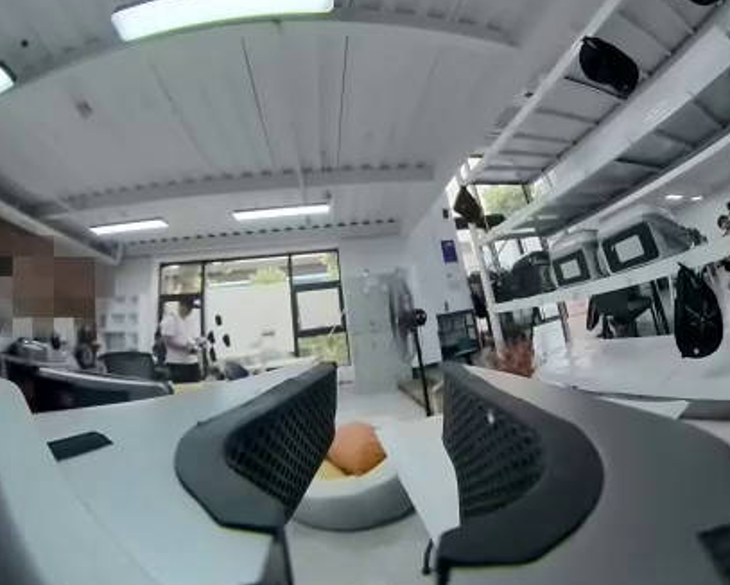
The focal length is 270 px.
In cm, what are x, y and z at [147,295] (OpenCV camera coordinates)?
(-388.0, 20.5, 425.1)

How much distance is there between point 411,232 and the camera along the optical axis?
4922 millimetres

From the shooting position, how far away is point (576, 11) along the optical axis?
2.682ft

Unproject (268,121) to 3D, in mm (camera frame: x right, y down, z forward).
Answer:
(-914, -1513, 2080)

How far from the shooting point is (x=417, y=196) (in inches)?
151.01

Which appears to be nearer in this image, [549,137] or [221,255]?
[549,137]

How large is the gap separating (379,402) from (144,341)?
157.15 inches

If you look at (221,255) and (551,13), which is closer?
(551,13)

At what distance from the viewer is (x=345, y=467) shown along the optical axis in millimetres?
1436

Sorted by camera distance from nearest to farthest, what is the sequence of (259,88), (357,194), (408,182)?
(259,88) → (408,182) → (357,194)

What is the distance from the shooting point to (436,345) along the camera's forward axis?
4434 mm

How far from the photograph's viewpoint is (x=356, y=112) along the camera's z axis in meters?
2.109

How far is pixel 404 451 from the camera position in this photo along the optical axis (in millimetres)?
771

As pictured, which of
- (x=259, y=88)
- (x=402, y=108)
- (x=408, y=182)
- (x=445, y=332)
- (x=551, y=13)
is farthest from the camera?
(x=445, y=332)

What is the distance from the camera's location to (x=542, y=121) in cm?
102.2

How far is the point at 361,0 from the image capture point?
3.508ft

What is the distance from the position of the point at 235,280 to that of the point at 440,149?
4.079 metres

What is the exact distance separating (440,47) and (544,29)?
0.769m

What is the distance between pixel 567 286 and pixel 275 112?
8.255 feet

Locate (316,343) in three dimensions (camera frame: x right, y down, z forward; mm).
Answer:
(-825, 886, 4698)

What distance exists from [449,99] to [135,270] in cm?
574.6

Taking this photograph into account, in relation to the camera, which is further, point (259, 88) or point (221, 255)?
point (221, 255)

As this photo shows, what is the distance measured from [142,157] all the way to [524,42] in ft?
12.064
